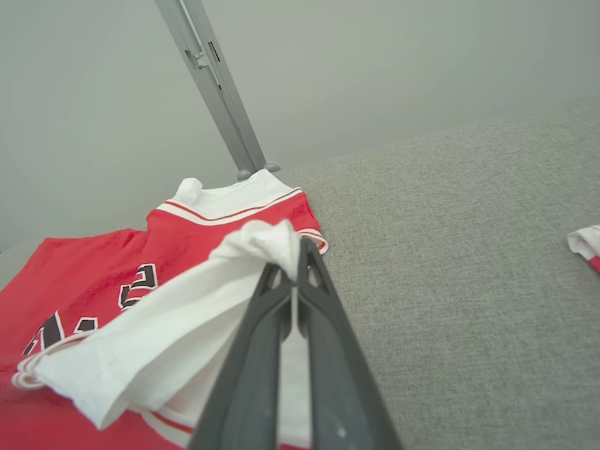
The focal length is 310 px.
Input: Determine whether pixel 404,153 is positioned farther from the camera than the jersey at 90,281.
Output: yes
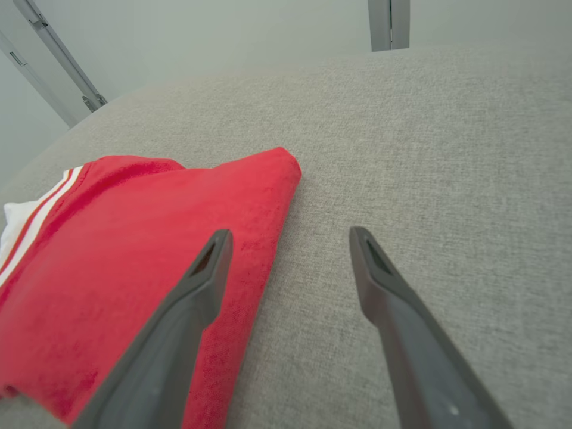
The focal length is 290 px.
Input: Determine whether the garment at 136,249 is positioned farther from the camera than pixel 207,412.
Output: yes
